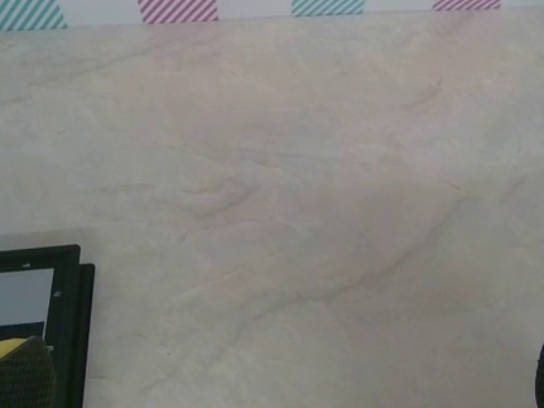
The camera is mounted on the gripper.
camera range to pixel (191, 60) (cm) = 55.1
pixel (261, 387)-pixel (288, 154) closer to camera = pixel (261, 387)
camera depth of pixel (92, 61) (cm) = 55.1
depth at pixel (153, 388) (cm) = 38.1
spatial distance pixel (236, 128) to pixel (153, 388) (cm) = 25.3
